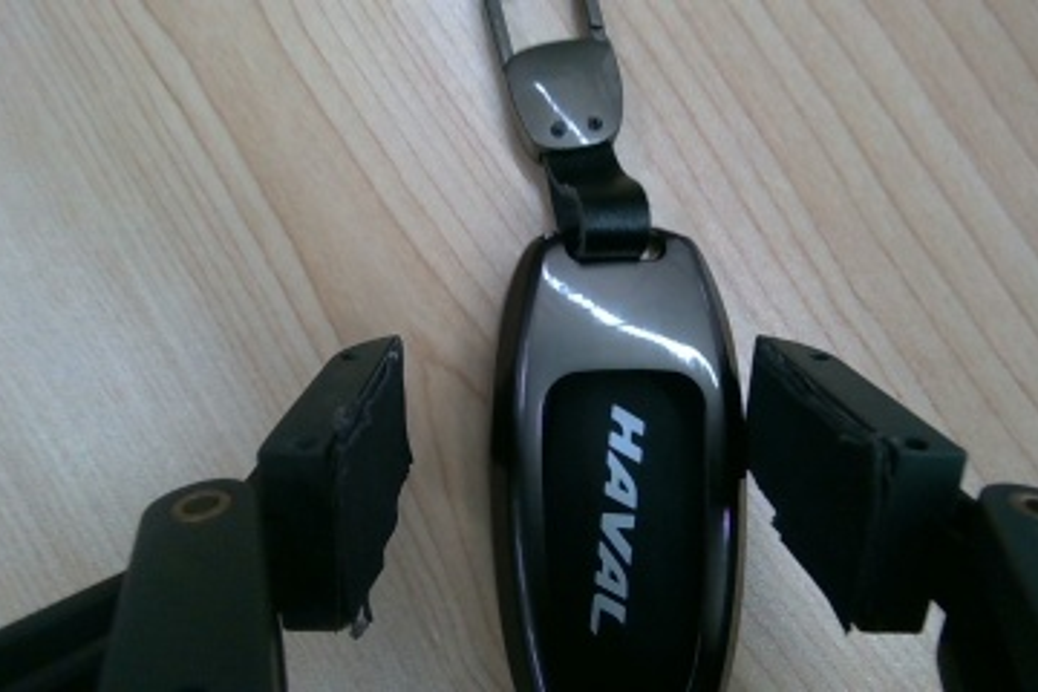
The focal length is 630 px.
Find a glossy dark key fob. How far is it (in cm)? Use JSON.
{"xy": [621, 428], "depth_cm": 8.5}
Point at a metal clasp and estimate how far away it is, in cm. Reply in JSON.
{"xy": [563, 82], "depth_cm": 11.2}
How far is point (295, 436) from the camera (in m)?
0.069
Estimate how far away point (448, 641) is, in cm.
11.1
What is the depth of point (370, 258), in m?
0.117
